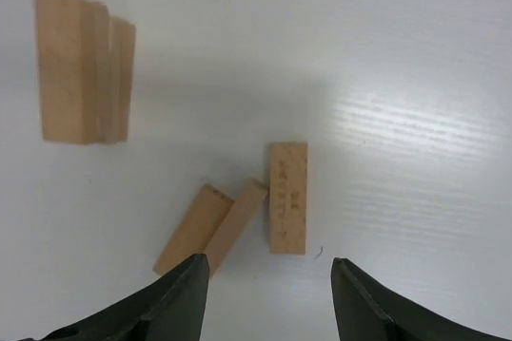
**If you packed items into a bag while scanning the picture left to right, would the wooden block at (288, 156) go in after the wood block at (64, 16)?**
yes

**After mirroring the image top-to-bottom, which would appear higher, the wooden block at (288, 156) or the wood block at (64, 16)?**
the wooden block

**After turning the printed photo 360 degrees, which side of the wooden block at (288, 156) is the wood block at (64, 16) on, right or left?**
left

